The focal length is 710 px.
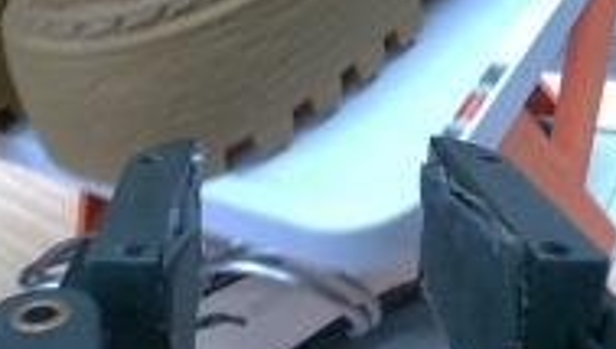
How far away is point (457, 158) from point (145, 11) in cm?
8.1

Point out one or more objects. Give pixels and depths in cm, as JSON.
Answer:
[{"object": "boot soles", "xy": [216, 73], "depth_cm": 15.7}]

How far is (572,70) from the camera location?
23.6cm

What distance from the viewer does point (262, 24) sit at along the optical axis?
6.22 inches

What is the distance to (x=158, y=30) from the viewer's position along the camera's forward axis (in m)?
0.149

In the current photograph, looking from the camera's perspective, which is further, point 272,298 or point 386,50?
point 272,298

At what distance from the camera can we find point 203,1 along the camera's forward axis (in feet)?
0.498

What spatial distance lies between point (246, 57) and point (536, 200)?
88 millimetres

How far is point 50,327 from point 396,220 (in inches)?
3.61

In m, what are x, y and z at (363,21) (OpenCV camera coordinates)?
(0.013, -0.038, 0.178)

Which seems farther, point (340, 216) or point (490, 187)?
point (340, 216)

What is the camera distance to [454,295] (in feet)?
0.314

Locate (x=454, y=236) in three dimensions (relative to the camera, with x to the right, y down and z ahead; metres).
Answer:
(0.019, 0.008, 0.095)

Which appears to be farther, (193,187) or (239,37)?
(239,37)

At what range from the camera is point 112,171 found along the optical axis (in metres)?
0.169

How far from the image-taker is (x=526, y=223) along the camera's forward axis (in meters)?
0.082

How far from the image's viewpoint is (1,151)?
218 millimetres

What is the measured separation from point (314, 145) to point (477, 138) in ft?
0.124
